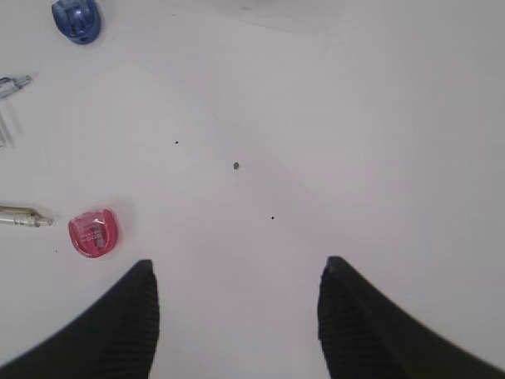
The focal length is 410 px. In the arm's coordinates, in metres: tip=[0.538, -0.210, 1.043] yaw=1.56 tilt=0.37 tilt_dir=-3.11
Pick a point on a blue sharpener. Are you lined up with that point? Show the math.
Blue sharpener: at (76, 17)
Going straight down, the gripper lands at: (235, 195)
Offset right in the picture ≈ -0.139 m
Offset up in the picture ≈ 0.159 m
Picture right, in the arm's axes = (cos(yaw), sin(yaw)) = (cos(1.56), sin(1.56)) = (0.011, 1.000)
Picture up, in the arm's axes = (-sin(yaw), cos(yaw)) = (-1.000, 0.011)
Move = offset right × picture right + offset up × picture up = -0.139 × (0.011, 1.000) + 0.159 × (-1.000, 0.011) = (-0.161, -0.137) m
New position = tip + move = (0.538, -0.210) + (-0.161, -0.137) = (0.377, -0.347) m
Distance to move = √((-0.161)² + (-0.137)²) = 0.211 m
Lined up (within 0.02 m)? 0.211 ≥ 0.02, so no
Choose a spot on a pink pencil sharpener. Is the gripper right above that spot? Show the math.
Pink pencil sharpener: at (93, 229)
Going straight down, the gripper lands at: (235, 195)
Offset right in the picture ≈ -0.124 m
Offset up in the picture ≈ -0.027 m
Picture right, in the arm's axes = (cos(yaw), sin(yaw)) = (cos(1.56), sin(1.56)) = (0.011, 1.000)
Picture up, in the arm's axes = (-sin(yaw), cos(yaw)) = (-1.000, 0.011)
Move = offset right × picture right + offset up × picture up = -0.124 × (0.011, 1.000) + (-0.027) × (-1.000, 0.011) = (0.026, -0.124) m
New position = tip + move = (0.538, -0.210) + (0.026, -0.124) = (0.564, -0.334) m
Distance to move = √(0.026² + (-0.124)²) = 0.127 m
Lined up (within 0.02 m)? 0.127 ≥ 0.02, so no
